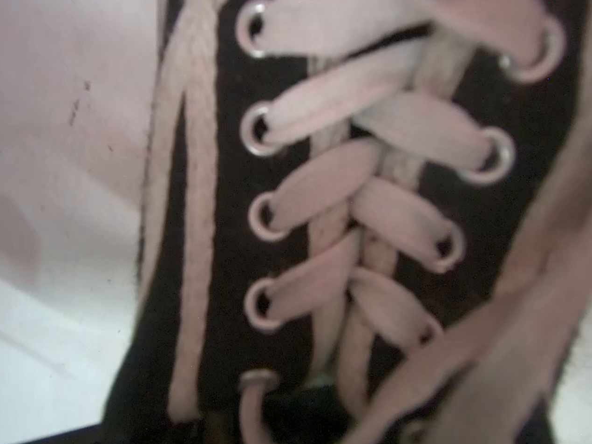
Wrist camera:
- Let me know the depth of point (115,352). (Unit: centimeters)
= 14.4
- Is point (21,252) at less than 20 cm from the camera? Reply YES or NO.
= YES
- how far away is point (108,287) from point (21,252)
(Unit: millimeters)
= 41
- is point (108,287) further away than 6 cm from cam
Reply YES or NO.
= YES
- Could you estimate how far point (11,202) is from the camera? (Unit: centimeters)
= 12.3
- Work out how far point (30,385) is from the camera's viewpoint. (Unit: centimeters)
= 16.5
